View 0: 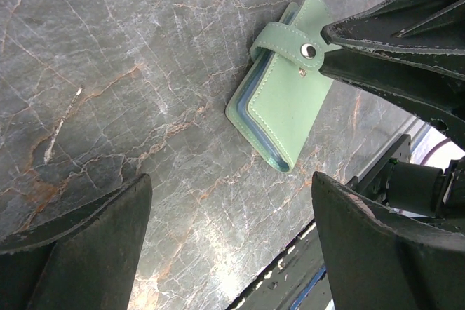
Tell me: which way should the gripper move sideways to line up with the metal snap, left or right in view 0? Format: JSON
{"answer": "right"}
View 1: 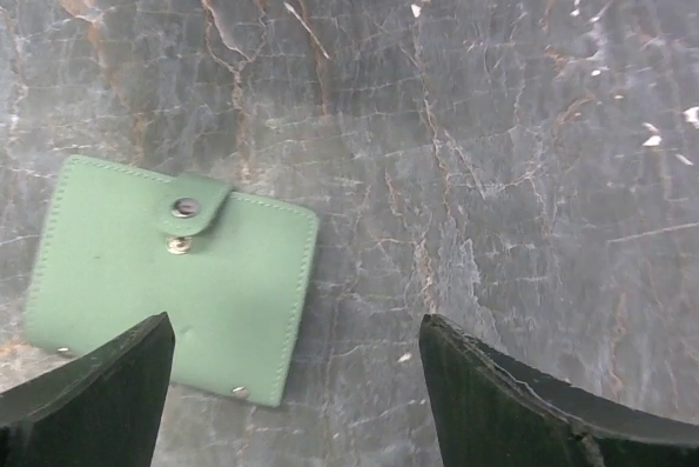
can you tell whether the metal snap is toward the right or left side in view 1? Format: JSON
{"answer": "left"}
